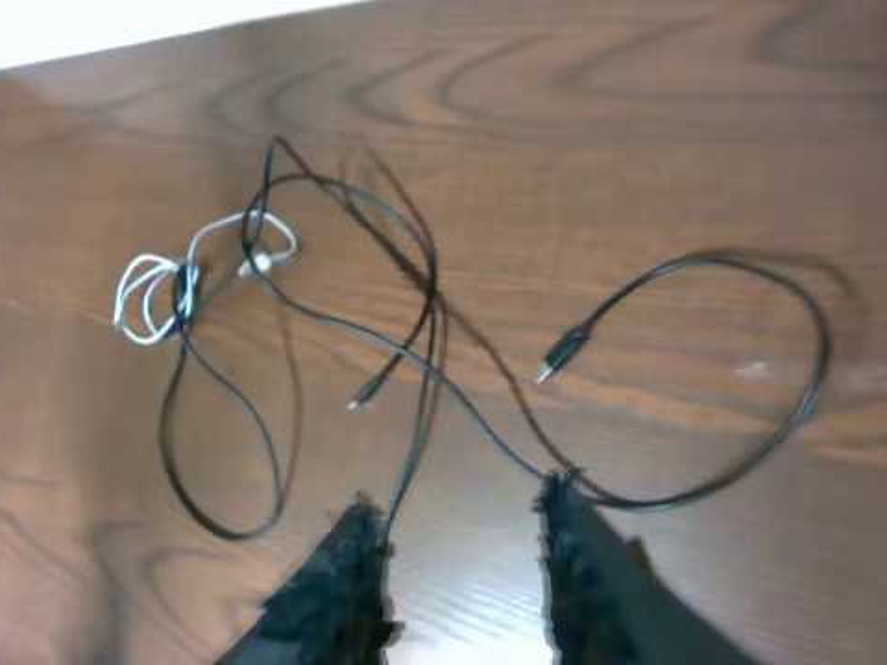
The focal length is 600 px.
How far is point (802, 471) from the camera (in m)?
0.341
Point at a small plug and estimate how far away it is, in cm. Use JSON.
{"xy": [566, 348], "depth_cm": 41.4}
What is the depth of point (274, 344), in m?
0.540
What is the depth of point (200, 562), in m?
0.532
